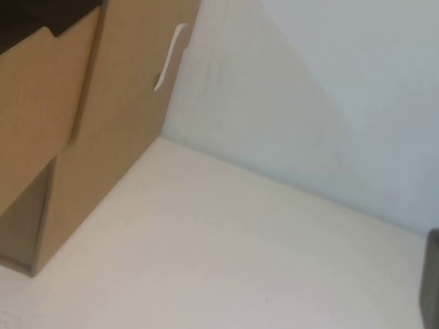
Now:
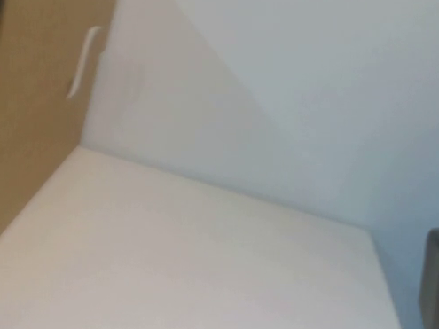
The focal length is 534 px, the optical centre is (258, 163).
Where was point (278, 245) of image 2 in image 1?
[349, 246]
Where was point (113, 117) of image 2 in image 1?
[192, 111]
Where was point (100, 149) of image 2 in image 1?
[179, 141]
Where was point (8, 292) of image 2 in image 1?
[93, 271]
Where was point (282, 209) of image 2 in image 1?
[354, 210]
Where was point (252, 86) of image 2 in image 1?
[330, 85]
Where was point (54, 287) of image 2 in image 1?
[134, 270]
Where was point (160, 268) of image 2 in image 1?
[232, 259]
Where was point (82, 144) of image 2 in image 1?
[163, 135]
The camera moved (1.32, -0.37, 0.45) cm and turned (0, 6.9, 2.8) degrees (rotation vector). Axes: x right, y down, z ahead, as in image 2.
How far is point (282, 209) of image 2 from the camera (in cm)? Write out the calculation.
Same point in image 1: (354, 210)
Lens distortion: small
Without the rotation = (354, 210) rotated by (0, -6.9, -2.8) degrees = (291, 206)
Parallax in x = 291 - 282 = 9 px, too small to triangulate
Estimated depth: about 83.1 cm
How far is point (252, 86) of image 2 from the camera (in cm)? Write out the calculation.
Same point in image 1: (330, 85)
Lens distortion: small
Without the rotation = (330, 85) rotated by (0, -6.9, -2.8) degrees = (261, 84)
Parallax in x = 261 - 252 = 9 px, too small to triangulate
Estimated depth: about 75.6 cm
